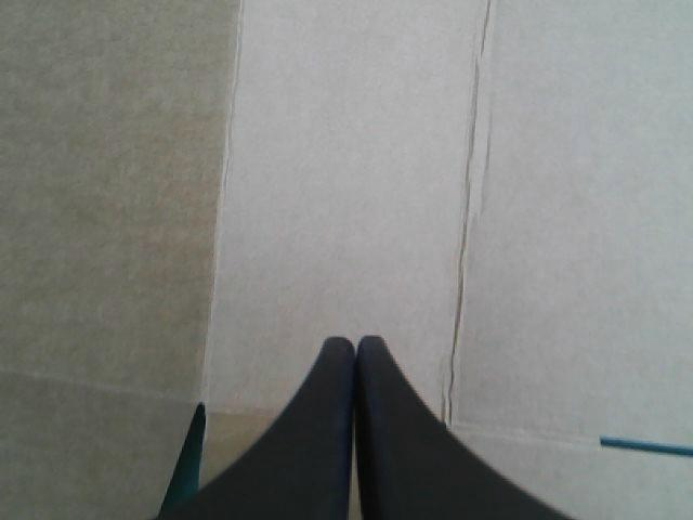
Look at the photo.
What's the z-distance of the spot at pixel 550,118 from the camera (mm)? No need to be exact. Don't use digits.
=> Two hundred twenty-one millimetres
What's nearer the camera in this picture, the spot at pixel 589,67 or the spot at pixel 374,443?
=> The spot at pixel 374,443
How far is the spot at pixel 62,432 from where the picture was taken (mm)? No need to be exact. Don't use digits.
=> Two hundred thirty-three millimetres
Depth estimate for the spot at pixel 242,223, please. I need it in mm. No need to be exact. Don't use digits.
=> Two hundred twenty-six millimetres
Checking: how far is the spot at pixel 550,118 from the spot at pixel 62,432 (mm)? No need to be exact. Don't use digits.
=> Two hundred forty-six millimetres
